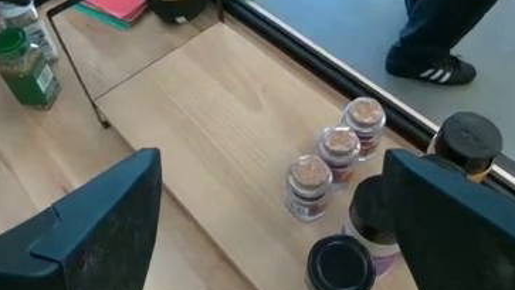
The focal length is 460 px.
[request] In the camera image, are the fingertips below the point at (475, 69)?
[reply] yes
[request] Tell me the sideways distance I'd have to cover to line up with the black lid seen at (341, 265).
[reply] 6.1 cm to the right
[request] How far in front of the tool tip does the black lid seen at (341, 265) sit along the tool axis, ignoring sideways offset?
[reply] around 14.5 cm
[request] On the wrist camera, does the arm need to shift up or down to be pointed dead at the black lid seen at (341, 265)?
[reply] down
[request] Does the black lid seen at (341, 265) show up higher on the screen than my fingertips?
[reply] no
